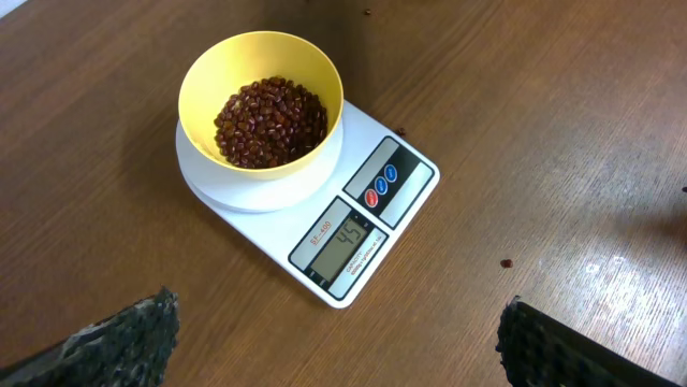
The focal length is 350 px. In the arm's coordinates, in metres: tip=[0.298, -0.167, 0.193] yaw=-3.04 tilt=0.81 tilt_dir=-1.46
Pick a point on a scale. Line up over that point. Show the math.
Scale: pixel (325, 216)
Spot straight below the gripper: (345, 320)
Gap right in the image ~ -0.017 m
Gap up in the image ~ 0.081 m
Image right, in the arm's axes = (cos(yaw), sin(yaw)) = (cos(-3.04), sin(-3.04)) = (-0.995, -0.101)
Image up, in the arm's axes = (-sin(yaw), cos(yaw)) = (0.101, -0.995)
Move = gap right * image right + gap up * image up = -0.017 * (-0.995, -0.101) + 0.081 * (0.101, -0.995) = (0.025, -0.079) m
Goal = tip + move = (0.298, -0.167) + (0.025, -0.079) = (0.323, -0.246) m
Length of the move = sqrt(0.025**2 + (-0.079)**2) = 0.083 m
Lined up already (within 0.02 m)? 0.083 >= 0.02, so no
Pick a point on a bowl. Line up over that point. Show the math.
Bowl: pixel (256, 55)
Spot straight below the gripper: (345, 320)
Gap right in the image ~ -0.075 m
Gap up in the image ~ 0.205 m
Image right, in the arm's axes = (cos(yaw), sin(yaw)) = (cos(-3.04), sin(-3.04)) = (-0.995, -0.101)
Image up, in the arm's axes = (-sin(yaw), cos(yaw)) = (0.101, -0.995)
Move = gap right * image right + gap up * image up = -0.075 * (-0.995, -0.101) + 0.205 * (0.101, -0.995) = (0.095, -0.196) m
Goal = tip + move = (0.298, -0.167) + (0.095, -0.196) = (0.393, -0.363) m
Length of the move = sqrt(0.095**2 + (-0.196)**2) = 0.218 m
Lined up already (within 0.02 m)? 0.218 >= 0.02, so no
